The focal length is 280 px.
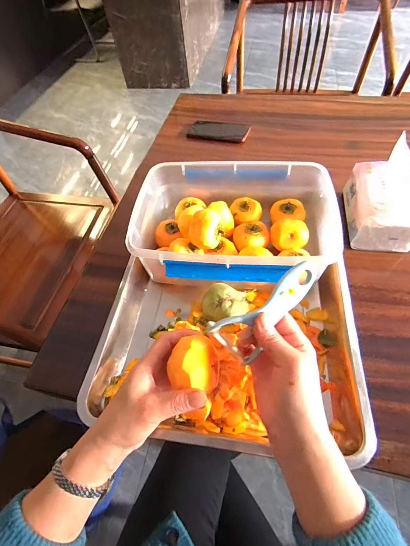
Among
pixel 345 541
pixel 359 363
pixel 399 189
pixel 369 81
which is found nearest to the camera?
pixel 345 541

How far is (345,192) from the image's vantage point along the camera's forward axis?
0.553 meters

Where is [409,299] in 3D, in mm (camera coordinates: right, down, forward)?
(325, 42, 439)

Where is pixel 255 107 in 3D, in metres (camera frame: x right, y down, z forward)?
(0.148, -0.486, 0.812)

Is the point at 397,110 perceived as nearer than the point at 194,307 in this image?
No

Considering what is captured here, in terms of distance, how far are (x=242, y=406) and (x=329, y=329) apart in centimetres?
17.2

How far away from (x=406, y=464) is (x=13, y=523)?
413mm

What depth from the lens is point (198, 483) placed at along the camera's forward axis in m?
0.475

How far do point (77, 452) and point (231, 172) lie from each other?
18.10 inches

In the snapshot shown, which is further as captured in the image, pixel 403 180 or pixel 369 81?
pixel 369 81

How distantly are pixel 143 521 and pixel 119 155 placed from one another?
2.633 meters

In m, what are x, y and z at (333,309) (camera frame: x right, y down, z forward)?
(0.189, 0.054, 0.409)

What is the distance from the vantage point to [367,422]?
1.006ft

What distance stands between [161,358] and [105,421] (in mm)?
75

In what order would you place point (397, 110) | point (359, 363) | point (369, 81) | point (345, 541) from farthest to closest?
point (369, 81), point (397, 110), point (359, 363), point (345, 541)

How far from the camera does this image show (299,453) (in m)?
0.233

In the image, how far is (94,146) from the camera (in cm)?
232.4

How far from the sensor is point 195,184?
53.5cm

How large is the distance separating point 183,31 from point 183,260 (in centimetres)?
254.0

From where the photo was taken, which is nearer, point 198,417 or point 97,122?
point 198,417

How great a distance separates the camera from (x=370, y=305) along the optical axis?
1.435 ft

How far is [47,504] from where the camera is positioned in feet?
0.827

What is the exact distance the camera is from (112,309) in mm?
409
